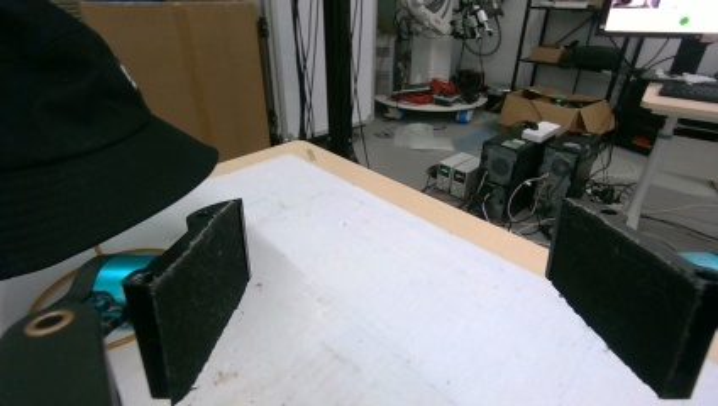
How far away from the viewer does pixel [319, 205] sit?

Seen from the camera, pixel [319, 205] lies at a depth of 569 mm.

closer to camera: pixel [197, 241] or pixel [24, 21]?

Looking at pixel [197, 241] and pixel [24, 21], what sits nearer the lens is pixel [197, 241].

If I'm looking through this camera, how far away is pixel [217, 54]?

The estimated depth of pixel [217, 54] from the camera is 1879 mm.

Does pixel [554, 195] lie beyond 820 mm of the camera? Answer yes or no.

Yes.

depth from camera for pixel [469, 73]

The depth of pixel [469, 73] is 3294 mm.

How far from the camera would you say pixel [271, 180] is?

From where the picture was taken, pixel [271, 180] is about 650 mm away.

